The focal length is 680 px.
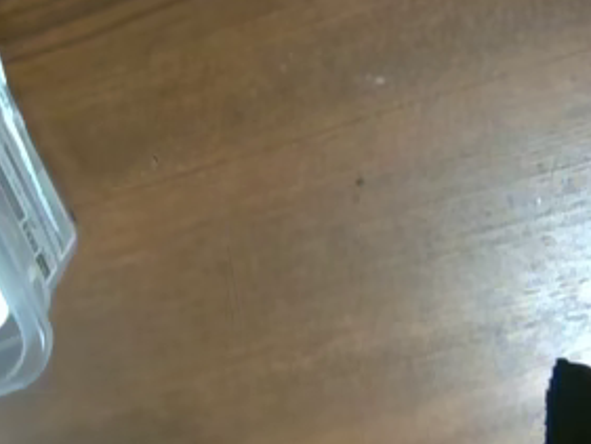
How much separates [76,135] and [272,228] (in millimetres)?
101

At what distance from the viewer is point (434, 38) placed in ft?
0.99

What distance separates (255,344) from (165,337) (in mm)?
45

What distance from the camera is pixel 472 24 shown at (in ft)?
0.98

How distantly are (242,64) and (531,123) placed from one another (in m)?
0.13

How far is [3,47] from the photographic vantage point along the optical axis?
28.8cm

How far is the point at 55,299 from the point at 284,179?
0.418 ft

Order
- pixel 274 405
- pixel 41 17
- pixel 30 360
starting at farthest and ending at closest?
pixel 274 405
pixel 41 17
pixel 30 360

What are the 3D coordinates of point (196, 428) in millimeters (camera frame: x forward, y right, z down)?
(358, -52, 105)

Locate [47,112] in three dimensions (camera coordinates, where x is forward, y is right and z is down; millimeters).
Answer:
(299, -113, -50)

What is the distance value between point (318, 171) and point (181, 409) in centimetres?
14.2

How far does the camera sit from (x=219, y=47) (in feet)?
0.97

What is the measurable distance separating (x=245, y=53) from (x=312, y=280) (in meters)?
0.11

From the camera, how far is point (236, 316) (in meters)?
0.34

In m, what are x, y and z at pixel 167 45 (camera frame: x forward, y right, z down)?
(0.293, -0.057, -0.078)

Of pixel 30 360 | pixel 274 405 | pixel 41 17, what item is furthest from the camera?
pixel 274 405

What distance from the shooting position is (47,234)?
295mm

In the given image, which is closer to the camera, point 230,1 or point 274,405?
point 230,1

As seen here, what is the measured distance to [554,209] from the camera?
331 mm

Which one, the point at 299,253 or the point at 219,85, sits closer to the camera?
the point at 219,85

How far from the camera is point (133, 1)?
286 millimetres

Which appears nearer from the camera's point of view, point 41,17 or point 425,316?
point 41,17

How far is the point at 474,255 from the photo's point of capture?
0.34 meters
